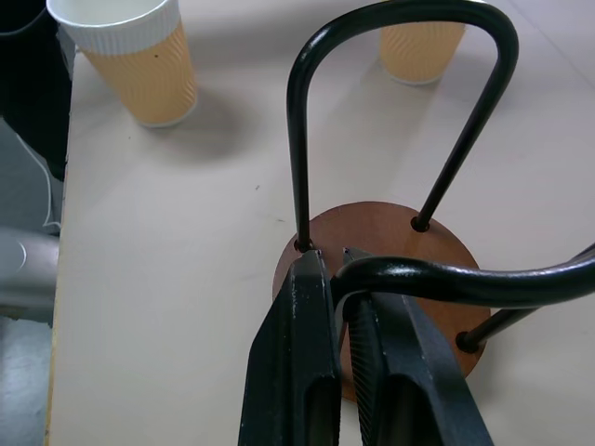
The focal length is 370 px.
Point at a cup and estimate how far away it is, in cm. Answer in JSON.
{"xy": [416, 50], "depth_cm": 25.8}
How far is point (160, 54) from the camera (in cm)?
22.2
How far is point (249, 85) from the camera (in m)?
0.289
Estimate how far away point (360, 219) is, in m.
0.188
